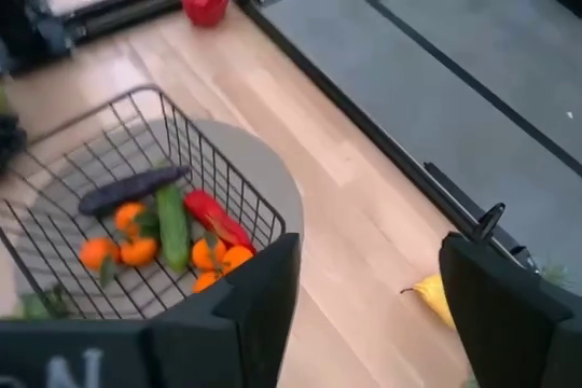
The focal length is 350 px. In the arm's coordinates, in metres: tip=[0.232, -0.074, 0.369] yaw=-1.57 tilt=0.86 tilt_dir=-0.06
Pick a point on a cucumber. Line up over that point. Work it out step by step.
Cucumber: at (176, 240)
Spot straight below the gripper: (323, 351)
Offset right in the image ~ -0.196 m
Offset up in the image ~ 0.124 m
Image right, in the arm's axes = (cos(yaw), sin(yaw)) = (cos(-1.57), sin(-1.57)) = (0.001, -1.000)
Image up, in the arm's axes = (-sin(yaw), cos(yaw)) = (1.000, 0.001)
Move = offset right * image right + offset up * image up = -0.196 * (0.001, -1.000) + 0.124 * (1.000, 0.001) = (0.124, 0.196) m
Target = tip + move = (0.232, -0.074) + (0.124, 0.196) = (0.356, 0.122) m
Length of the move = sqrt(0.124**2 + 0.196**2) = 0.232 m
Lined up before the move (within 0.02 m)? 0.232 >= 0.02, so no
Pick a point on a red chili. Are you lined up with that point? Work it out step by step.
Red chili: at (202, 205)
Spot straight below the gripper: (323, 351)
Offset right in the image ~ -0.175 m
Offset up in the image ~ 0.179 m
Image right, in the arm's axes = (cos(yaw), sin(yaw)) = (cos(-1.57), sin(-1.57)) = (0.001, -1.000)
Image up, in the arm's axes = (-sin(yaw), cos(yaw)) = (1.000, 0.001)
Move = offset right * image right + offset up * image up = -0.175 * (0.001, -1.000) + 0.179 * (1.000, 0.001) = (0.179, 0.175) m
Target = tip + move = (0.232, -0.074) + (0.179, 0.175) = (0.411, 0.101) m
Length of the move = sqrt(0.179**2 + 0.175**2) = 0.250 m
Lined up (within 0.02 m)? 0.250 >= 0.02, so no
